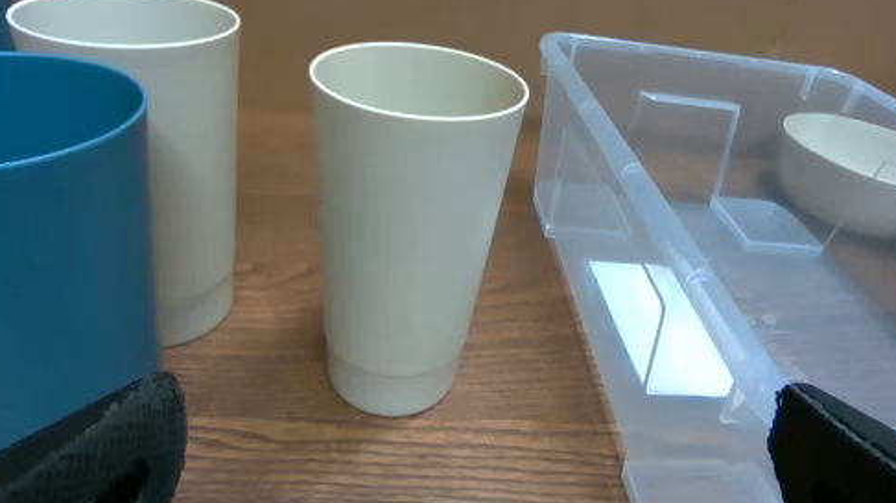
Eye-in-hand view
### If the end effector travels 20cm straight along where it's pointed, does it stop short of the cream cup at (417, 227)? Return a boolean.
False

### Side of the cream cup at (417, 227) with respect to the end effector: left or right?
Left.

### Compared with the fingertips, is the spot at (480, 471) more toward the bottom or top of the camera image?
Bottom.

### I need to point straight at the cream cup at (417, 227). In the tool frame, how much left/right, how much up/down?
Left 2.5cm, down 4.4cm.

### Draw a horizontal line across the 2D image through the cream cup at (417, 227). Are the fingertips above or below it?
Below.

